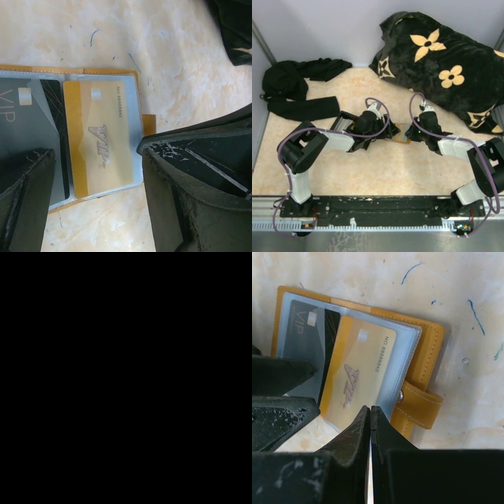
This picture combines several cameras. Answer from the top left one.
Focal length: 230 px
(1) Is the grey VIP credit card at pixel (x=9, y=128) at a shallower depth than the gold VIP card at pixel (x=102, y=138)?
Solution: Yes.
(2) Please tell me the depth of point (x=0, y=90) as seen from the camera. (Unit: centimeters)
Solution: About 12.4cm.
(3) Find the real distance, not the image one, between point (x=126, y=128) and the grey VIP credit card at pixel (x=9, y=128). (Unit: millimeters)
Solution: Best guess: 93mm.
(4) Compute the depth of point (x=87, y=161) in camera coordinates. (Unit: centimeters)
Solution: Roughly 16.6cm.
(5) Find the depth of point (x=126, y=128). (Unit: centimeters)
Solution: It's 19.0cm away.
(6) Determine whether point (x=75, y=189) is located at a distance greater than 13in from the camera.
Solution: No.
